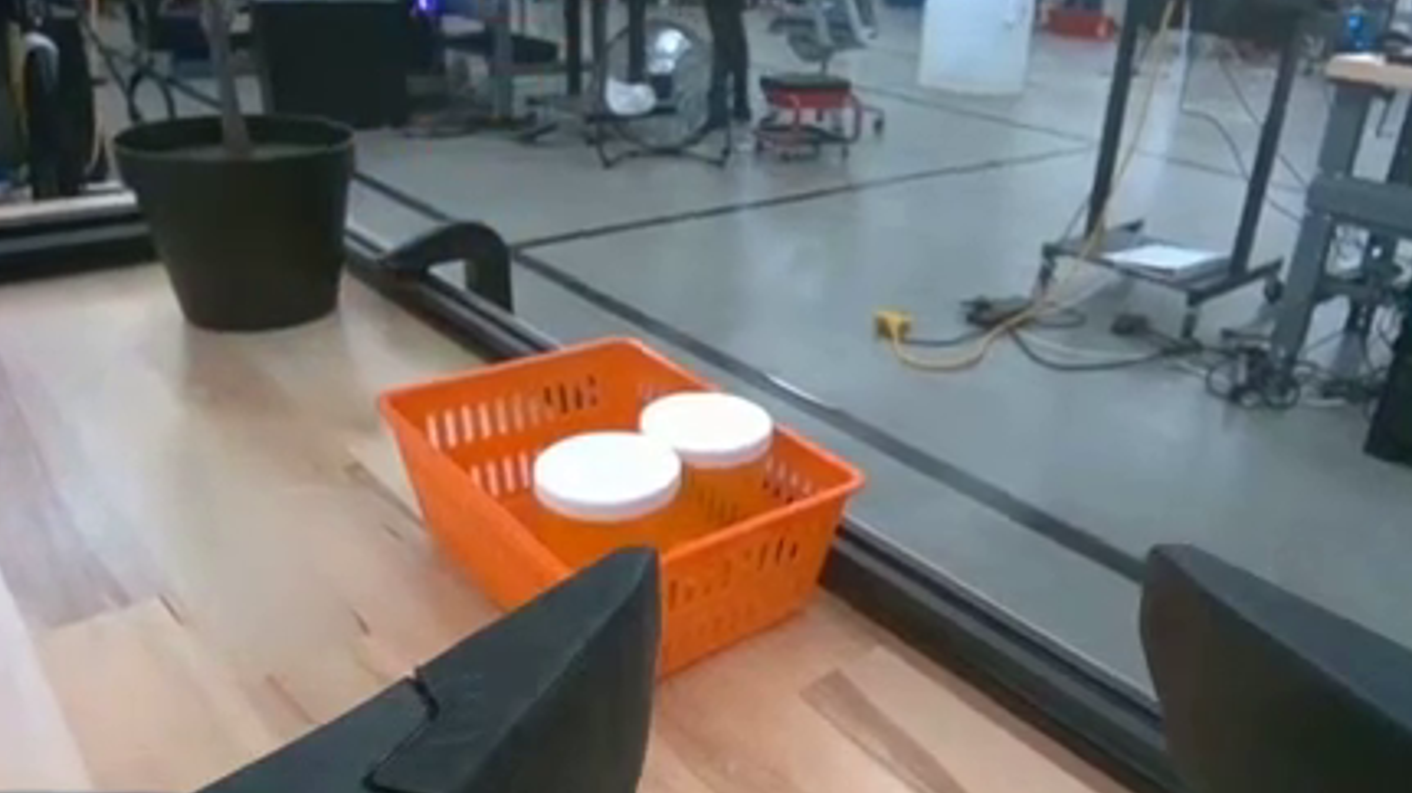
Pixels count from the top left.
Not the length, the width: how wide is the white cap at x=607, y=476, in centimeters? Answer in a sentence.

For the white cap at x=607, y=476, the width is 4.4 centimeters.

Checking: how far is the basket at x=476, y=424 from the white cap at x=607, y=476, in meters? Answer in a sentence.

From the basket at x=476, y=424 to the white cap at x=607, y=476 it is 0.112 meters.

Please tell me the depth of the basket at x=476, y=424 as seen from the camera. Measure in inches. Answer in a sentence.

Seen from the camera, the basket at x=476, y=424 lies at a depth of 16.4 inches.

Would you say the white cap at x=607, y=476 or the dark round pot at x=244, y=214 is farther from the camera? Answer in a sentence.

Measured from the camera, the farther of the white cap at x=607, y=476 and the dark round pot at x=244, y=214 is the dark round pot.

